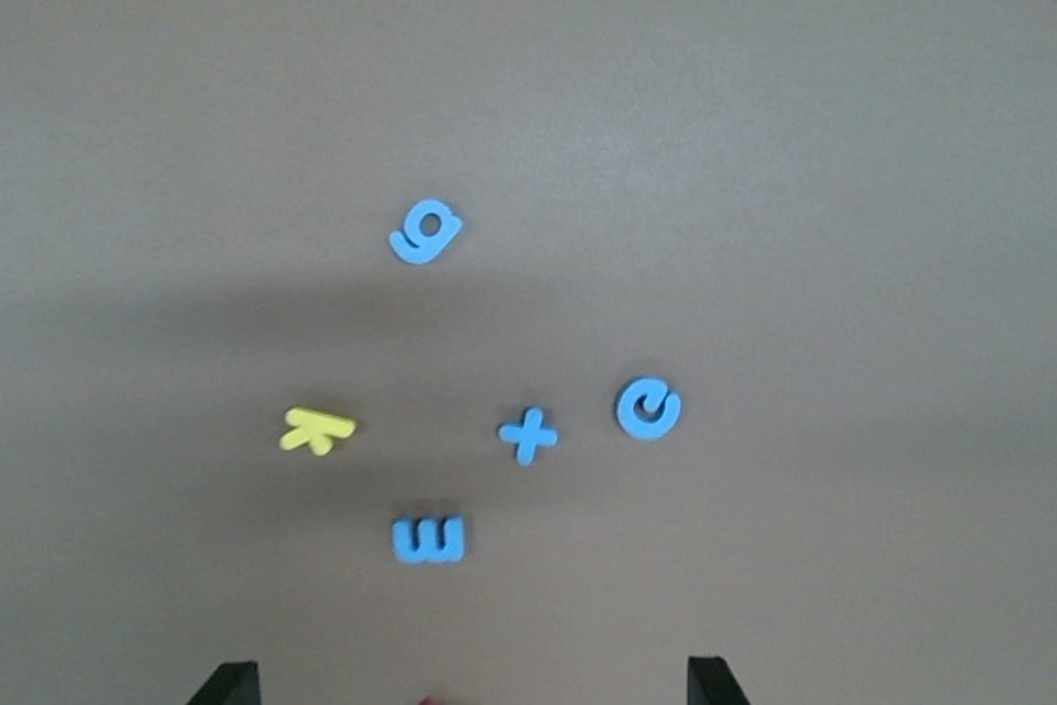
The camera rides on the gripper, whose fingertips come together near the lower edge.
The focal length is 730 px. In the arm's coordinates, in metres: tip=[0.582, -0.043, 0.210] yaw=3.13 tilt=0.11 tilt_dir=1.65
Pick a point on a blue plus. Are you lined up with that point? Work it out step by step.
Blue plus: at (531, 435)
Spot straight below the gripper: (492, 431)
Error right in the picture ≈ 0.020 m
Error up in the picture ≈ -0.001 m
Picture right, in the arm's axes = (cos(yaw), sin(yaw)) = (cos(3.13), sin(3.13)) = (-1.000, 0.012)
Picture up, in the arm's axes = (-sin(yaw), cos(yaw)) = (-0.012, -1.000)
Move = error right * picture right + error up * picture up = 0.020 * (-1.000, 0.012) + (-0.001) * (-0.012, -1.000) = (-0.020, 0.001) m
Goal = tip + move = (0.582, -0.043) + (-0.020, 0.001) = (0.562, -0.042) m
Distance to move = sqrt((-0.020)^2 + 0.001^2) = 0.02002 m
Lined up (within 0.02 m)? 0.02002 >= 0.02, so no
